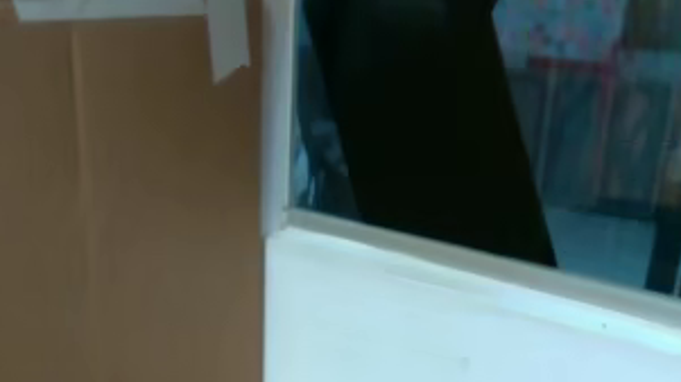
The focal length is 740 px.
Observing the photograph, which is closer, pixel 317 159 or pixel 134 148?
pixel 134 148

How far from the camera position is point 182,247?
682 millimetres

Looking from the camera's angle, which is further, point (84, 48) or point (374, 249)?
point (374, 249)

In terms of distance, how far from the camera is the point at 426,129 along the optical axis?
2.318ft

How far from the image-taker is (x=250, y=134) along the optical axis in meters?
0.732

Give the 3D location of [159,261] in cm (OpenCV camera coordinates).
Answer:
(-16.6, 6.4, 66.3)

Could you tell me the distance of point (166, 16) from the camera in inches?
24.50

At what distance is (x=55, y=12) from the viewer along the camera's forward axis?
1.765 feet

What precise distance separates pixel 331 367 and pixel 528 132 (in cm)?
32.1

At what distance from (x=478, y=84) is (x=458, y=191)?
9.9 cm

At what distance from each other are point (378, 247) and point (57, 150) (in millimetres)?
318

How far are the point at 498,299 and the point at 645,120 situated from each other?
192 mm

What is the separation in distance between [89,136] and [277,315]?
319mm

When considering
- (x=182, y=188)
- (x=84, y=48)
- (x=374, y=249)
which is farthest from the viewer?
(x=374, y=249)

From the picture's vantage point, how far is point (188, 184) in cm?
67.6

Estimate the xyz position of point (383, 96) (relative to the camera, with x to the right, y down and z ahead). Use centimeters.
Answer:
(4.1, -9.1, 72.8)

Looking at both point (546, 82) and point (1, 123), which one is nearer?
point (1, 123)

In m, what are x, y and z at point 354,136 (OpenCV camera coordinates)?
(0.013, -0.054, 0.755)

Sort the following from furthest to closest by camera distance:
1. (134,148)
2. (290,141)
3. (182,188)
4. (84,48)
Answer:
1. (290,141)
2. (182,188)
3. (134,148)
4. (84,48)

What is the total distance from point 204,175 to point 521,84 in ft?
0.969

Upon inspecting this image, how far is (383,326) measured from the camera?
0.729 meters

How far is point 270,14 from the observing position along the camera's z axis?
0.729 meters

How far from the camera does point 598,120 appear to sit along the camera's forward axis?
2.002ft
